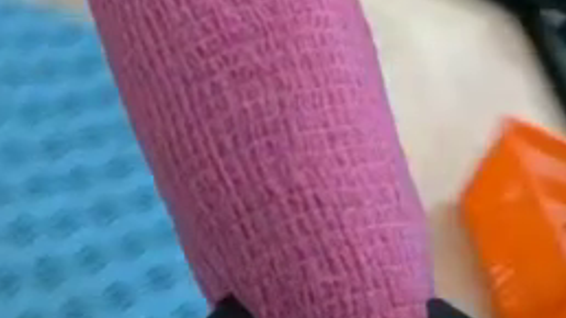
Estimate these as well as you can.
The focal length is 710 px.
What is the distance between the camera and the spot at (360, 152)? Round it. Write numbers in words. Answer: Nine centimetres.
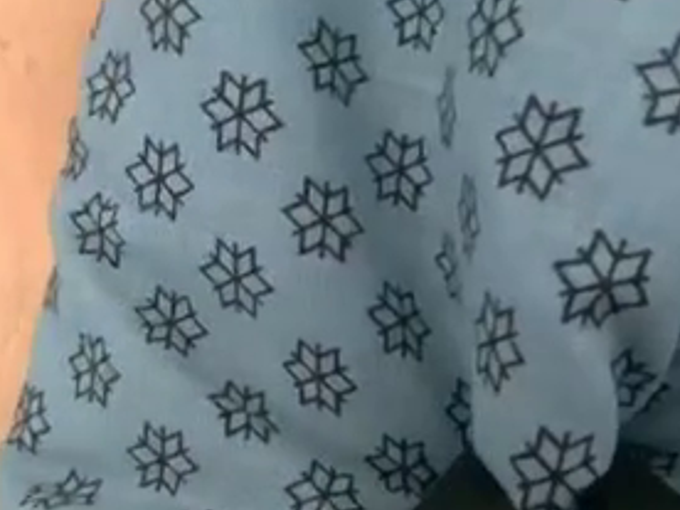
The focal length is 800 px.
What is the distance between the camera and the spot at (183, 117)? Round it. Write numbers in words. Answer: Twelve centimetres.
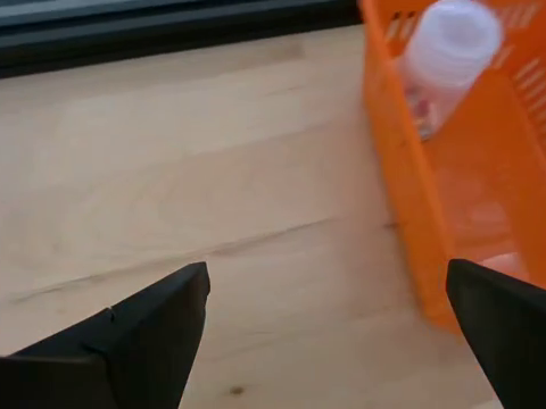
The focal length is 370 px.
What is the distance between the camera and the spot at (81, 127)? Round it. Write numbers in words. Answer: Twenty centimetres.
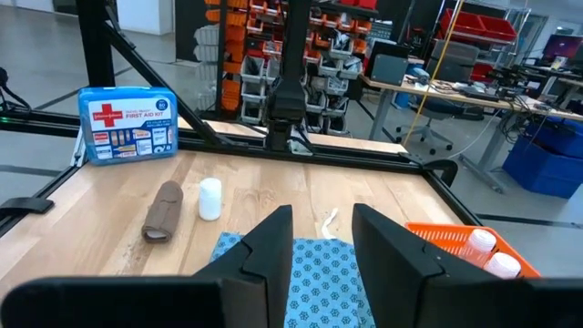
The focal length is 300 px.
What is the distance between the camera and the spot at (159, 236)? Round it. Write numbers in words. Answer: Thirty-eight centimetres.
